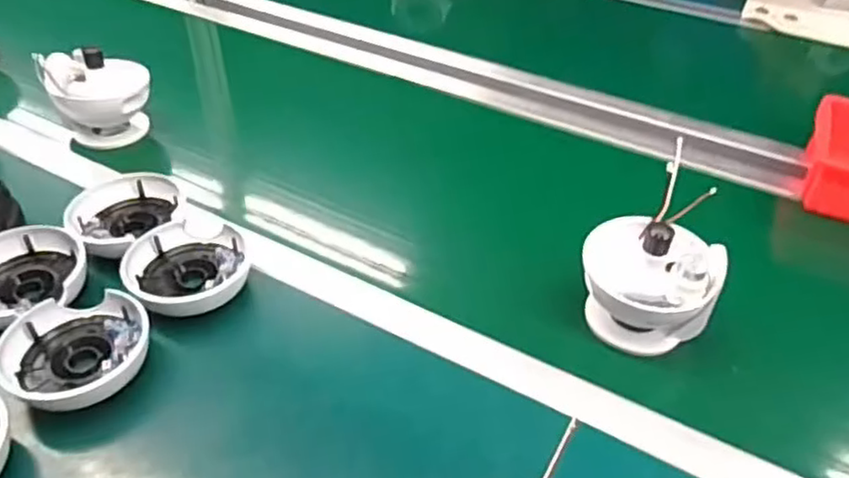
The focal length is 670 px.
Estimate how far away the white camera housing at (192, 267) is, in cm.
66.8
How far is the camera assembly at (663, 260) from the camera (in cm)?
61.5
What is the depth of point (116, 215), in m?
0.701
